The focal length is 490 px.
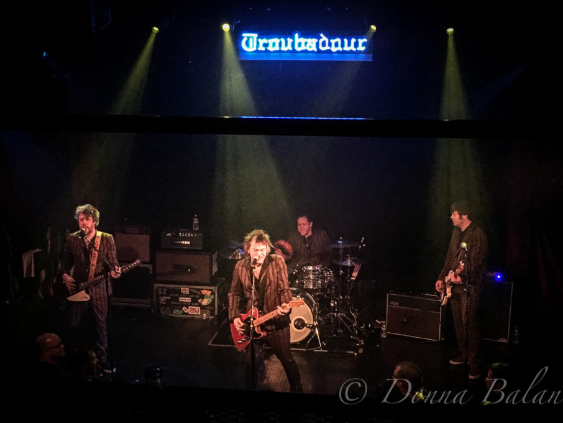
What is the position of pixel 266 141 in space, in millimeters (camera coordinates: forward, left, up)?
(9041, 278, 1277)

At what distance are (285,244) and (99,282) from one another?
10.4 feet

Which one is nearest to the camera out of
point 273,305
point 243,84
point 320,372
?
point 273,305

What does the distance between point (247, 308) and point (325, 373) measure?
5.59 ft

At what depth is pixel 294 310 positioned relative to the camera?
258 inches

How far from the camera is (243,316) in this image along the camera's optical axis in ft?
16.3

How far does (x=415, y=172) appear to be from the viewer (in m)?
8.60

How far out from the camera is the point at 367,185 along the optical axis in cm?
876

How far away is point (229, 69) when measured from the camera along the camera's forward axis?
28.3 ft

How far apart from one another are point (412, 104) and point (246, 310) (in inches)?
198

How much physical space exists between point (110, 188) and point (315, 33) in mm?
4623

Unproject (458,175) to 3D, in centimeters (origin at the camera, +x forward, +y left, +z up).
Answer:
(842, -301, 61)

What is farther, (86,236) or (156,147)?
(156,147)

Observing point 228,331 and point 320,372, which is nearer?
point 320,372

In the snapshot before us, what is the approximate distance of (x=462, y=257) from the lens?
18.9 ft

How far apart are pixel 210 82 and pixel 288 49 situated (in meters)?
1.65

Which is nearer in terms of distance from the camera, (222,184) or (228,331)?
(228,331)

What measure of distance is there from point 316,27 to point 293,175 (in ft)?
8.58

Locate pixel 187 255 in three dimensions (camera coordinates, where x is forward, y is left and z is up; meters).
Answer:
(7.98, 1.52, -0.71)

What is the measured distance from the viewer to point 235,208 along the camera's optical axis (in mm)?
9263

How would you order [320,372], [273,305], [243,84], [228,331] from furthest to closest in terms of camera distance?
[243,84]
[228,331]
[320,372]
[273,305]

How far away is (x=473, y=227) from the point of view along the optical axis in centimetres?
568

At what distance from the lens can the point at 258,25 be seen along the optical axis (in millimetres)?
7596
